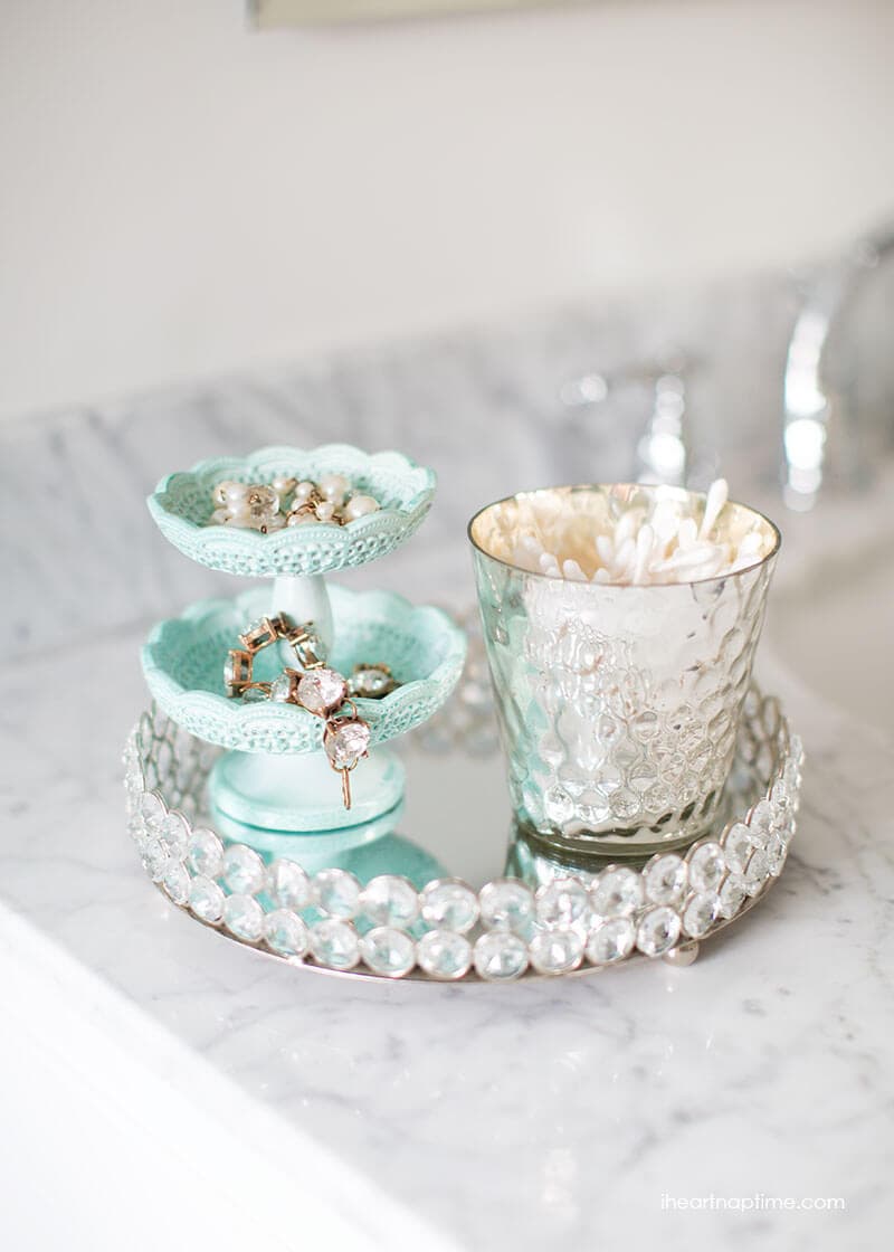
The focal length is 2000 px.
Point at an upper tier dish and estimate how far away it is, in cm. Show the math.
Pixel: (293, 541)
Edge pixels: (155, 521), (430, 501)
Size in pixels = sqrt((430 - 155)^2 + (521 - 501)^2) = 276 px
Real size ≈ 7.5 cm
Depth = focal length * real size / size in pixels = 2000 * 7.5 / 276 = 54.3 cm
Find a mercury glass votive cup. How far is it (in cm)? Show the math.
Pixel: (619, 679)
Edge pixels: (604, 487), (630, 855)
Size in pixels = sqrt((630 - 604)^2 + (855 - 487)^2) = 369 px
Real size ≈ 9.8 cm
Depth = focal length * real size / size in pixels = 2000 * 9.8 / 369 = 53.1 cm
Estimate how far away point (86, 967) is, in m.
0.516
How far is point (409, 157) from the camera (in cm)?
77.2
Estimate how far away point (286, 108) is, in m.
0.726
